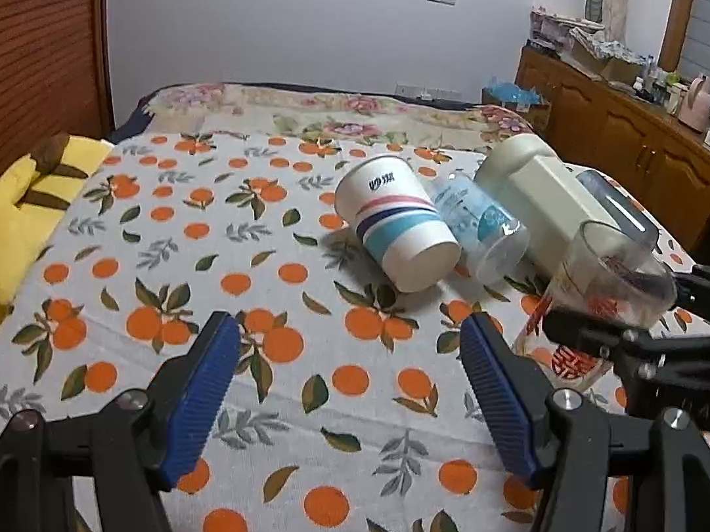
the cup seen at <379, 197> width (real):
5.6 cm
